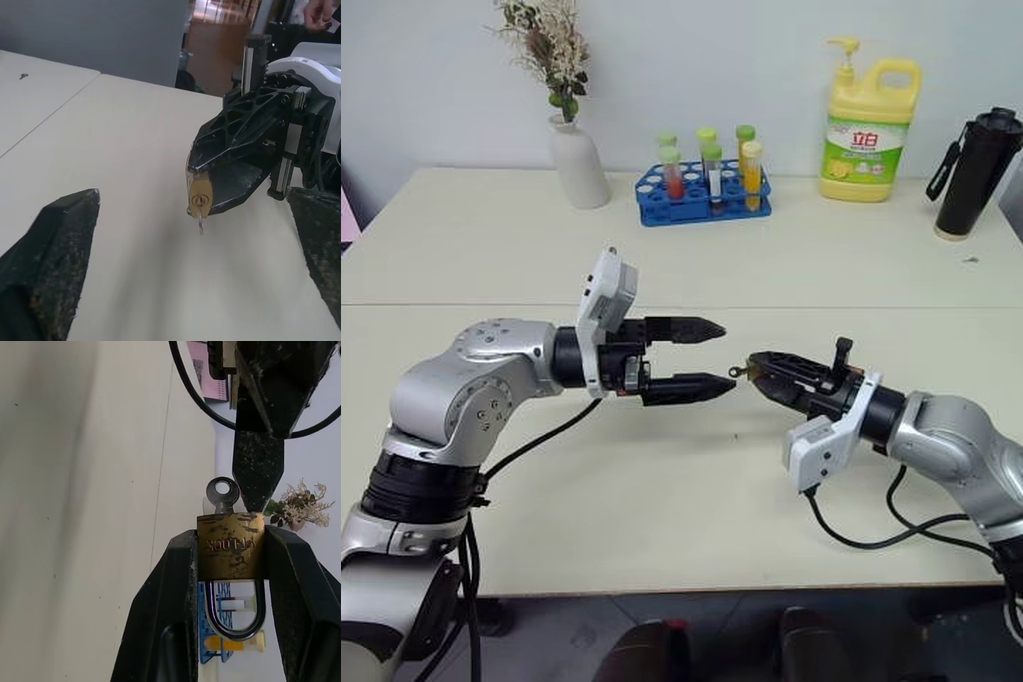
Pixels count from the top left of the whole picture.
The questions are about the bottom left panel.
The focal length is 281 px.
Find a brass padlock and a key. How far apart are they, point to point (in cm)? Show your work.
Brass padlock: pixel (230, 548), depth ≈ 9.2 cm
Key: pixel (221, 496), depth ≈ 10.8 cm
Difference in the image plane ≈ 1.8 cm
Depth difference = 10.8 - 9.2 = 1.6 cm
Distance = √(difference in the image plane² + depth difference²) = √(1.8² + 1.6²) = 2.4 cm
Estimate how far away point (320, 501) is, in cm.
77.4
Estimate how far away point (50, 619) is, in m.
0.20
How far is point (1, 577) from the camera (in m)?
0.16
